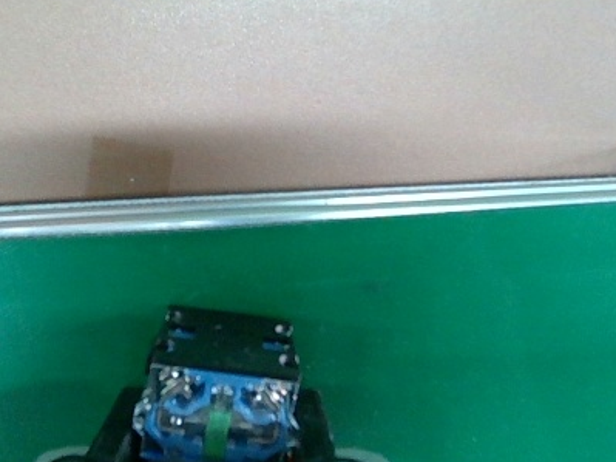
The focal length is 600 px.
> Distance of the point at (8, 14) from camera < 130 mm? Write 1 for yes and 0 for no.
0
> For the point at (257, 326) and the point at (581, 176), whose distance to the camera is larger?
the point at (581, 176)
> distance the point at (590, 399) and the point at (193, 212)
about 120 mm
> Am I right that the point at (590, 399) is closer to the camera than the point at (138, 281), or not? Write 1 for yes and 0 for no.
0
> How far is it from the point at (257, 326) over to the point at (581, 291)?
about 85 mm
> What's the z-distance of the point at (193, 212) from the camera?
about 149 mm
